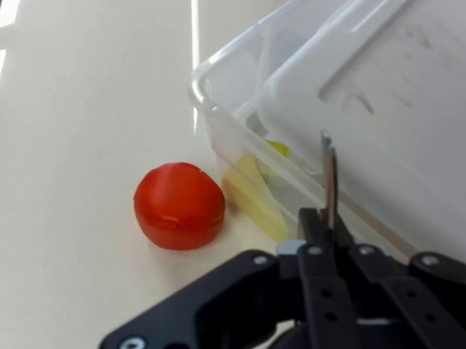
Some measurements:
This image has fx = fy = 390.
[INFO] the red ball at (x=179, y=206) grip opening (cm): 6
